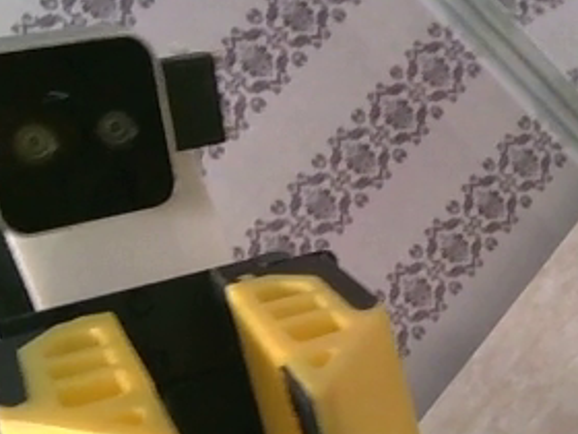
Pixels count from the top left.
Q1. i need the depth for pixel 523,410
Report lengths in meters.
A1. Somewhere near 0.611m.

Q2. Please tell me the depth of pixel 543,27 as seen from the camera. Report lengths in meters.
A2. It's about 0.775m away.

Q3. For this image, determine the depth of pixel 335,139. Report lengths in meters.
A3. Maybe 0.805m.

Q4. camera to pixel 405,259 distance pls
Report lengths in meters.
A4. That's 0.813m.

